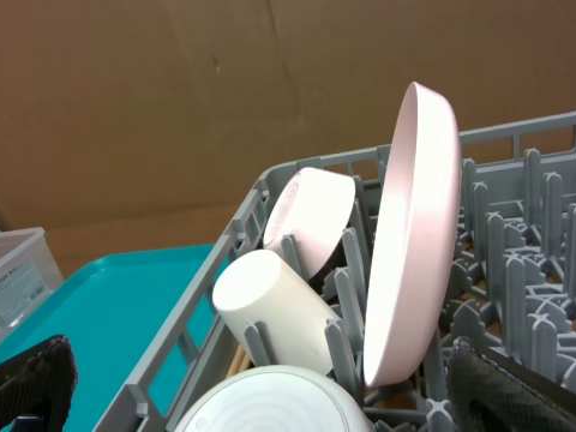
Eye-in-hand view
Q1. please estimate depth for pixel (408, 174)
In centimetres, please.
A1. 29.0

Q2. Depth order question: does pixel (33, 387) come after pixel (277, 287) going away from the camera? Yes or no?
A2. No.

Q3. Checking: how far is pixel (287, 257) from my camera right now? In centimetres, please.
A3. 34.3

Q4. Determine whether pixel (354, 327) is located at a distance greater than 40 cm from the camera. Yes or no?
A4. No.

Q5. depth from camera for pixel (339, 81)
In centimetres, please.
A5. 55.7

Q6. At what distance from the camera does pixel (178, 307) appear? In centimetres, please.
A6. 26.8

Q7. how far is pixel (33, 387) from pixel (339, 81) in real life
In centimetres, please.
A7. 54.7

